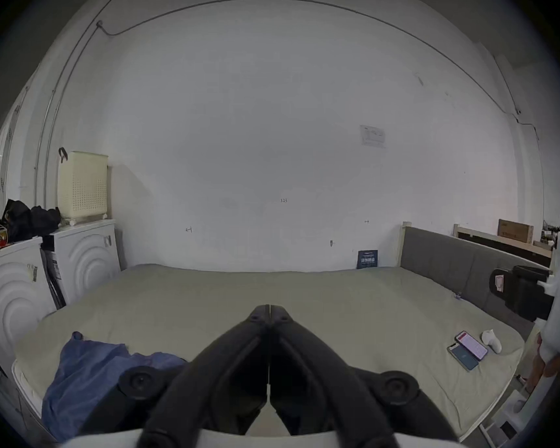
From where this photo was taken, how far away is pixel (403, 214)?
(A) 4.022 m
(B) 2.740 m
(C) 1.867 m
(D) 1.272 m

D

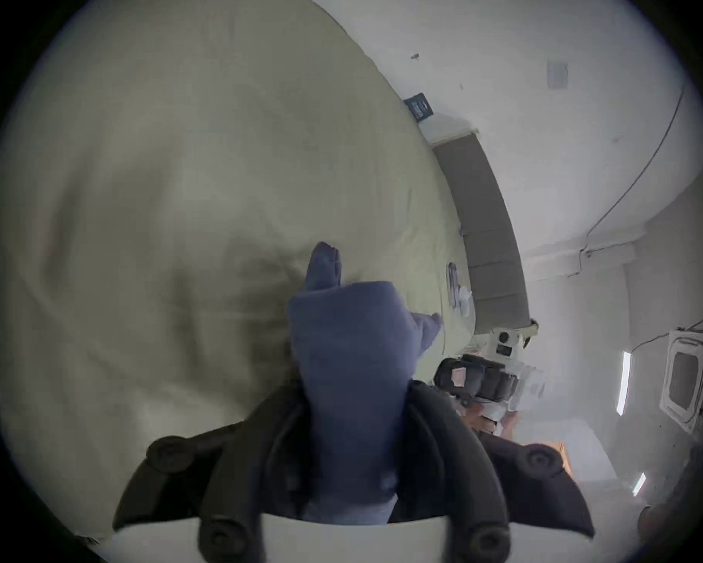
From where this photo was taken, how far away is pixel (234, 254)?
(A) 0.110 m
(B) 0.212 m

A

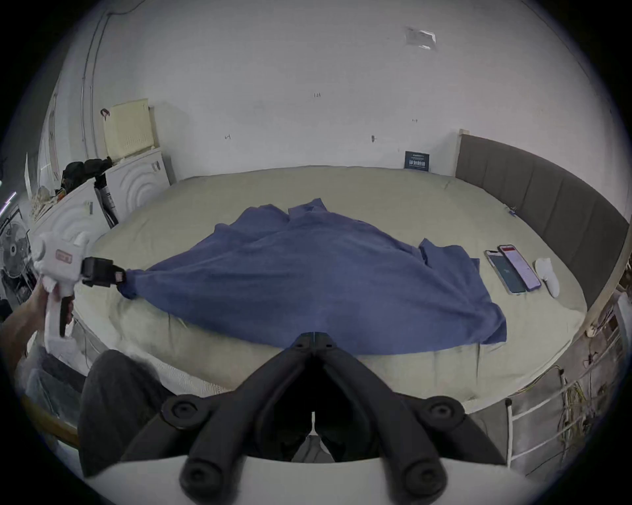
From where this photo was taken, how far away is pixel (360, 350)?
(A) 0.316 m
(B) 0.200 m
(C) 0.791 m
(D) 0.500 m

B

